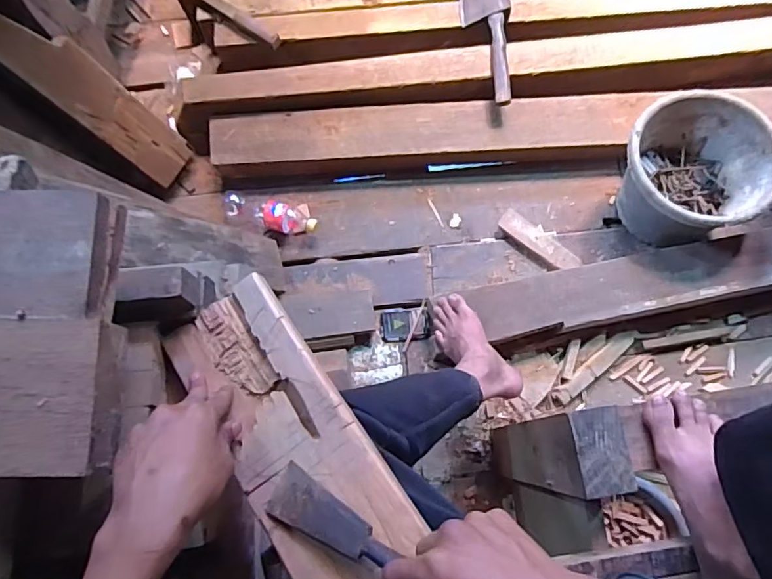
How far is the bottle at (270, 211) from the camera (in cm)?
111.4
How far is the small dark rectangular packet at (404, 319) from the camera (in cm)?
110.0
